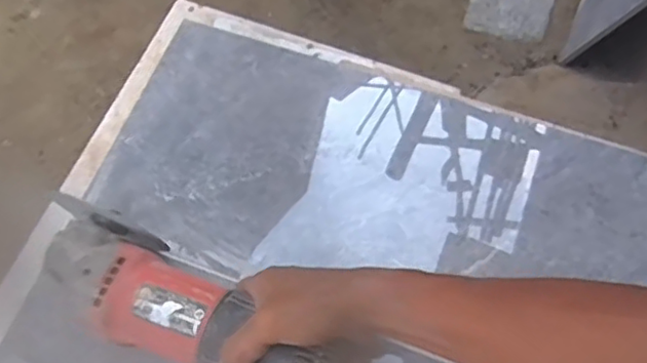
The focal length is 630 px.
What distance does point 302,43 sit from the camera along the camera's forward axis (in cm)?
64.4

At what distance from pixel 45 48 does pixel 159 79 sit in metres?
0.405

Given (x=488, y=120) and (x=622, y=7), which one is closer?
(x=488, y=120)

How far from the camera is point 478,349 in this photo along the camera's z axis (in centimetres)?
36.2

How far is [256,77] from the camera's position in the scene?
60.2 cm

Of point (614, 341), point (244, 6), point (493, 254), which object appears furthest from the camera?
point (244, 6)

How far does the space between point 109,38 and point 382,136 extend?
0.539m

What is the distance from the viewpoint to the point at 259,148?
0.574 meters

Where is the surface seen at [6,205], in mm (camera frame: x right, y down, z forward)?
(-402, 31, 851)

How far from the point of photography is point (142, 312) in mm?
452

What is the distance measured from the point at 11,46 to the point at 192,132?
50.3cm

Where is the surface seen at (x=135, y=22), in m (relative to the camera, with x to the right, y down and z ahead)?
(-0.267, -0.230, 0.938)

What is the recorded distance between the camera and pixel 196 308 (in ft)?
1.466

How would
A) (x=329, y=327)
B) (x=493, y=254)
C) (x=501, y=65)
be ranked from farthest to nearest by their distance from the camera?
1. (x=501, y=65)
2. (x=493, y=254)
3. (x=329, y=327)

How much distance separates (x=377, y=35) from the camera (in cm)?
87.7

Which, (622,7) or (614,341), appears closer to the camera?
(614,341)

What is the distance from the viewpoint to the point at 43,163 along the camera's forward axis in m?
0.871

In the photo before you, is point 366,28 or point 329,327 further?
point 366,28

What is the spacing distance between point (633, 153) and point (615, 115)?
0.202 meters

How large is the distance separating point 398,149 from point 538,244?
144 millimetres

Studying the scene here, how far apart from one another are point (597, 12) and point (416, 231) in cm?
45.1

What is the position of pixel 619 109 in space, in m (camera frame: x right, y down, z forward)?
(0.343, -0.084, 0.700)

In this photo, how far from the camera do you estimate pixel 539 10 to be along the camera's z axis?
840 mm
